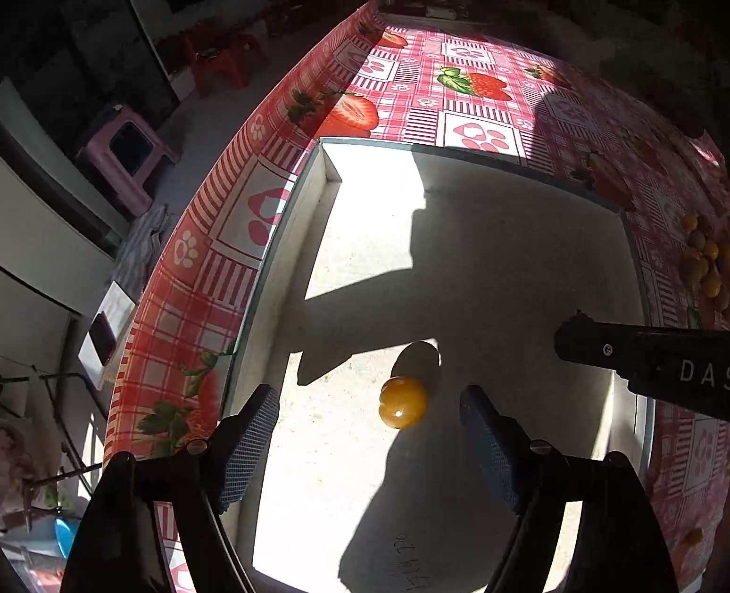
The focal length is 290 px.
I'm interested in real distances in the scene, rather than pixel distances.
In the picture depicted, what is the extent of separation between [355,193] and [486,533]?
0.210m

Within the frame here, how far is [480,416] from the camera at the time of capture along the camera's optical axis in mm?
89

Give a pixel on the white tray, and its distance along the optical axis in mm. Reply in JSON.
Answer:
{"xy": [291, 211], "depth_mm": 142}

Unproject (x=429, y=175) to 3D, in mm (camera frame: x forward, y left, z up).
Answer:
(167, -40, 76)

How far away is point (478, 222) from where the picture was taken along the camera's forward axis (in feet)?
0.544

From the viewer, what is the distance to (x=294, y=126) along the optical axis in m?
0.189

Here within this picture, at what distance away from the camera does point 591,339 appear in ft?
0.325

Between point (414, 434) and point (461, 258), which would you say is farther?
point (461, 258)

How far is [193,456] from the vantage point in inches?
2.55

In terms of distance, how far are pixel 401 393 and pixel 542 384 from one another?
0.077 meters

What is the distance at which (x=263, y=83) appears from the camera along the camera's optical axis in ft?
4.332

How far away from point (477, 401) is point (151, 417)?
0.484 feet

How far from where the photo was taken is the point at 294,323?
148mm

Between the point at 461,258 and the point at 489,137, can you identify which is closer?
the point at 461,258

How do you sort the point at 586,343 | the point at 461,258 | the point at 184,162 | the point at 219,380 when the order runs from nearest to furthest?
the point at 586,343
the point at 219,380
the point at 461,258
the point at 184,162

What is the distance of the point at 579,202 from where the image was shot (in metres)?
0.145

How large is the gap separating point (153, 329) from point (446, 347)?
142 millimetres

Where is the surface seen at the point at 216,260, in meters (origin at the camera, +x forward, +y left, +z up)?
(0.144, 0.081, 0.020)
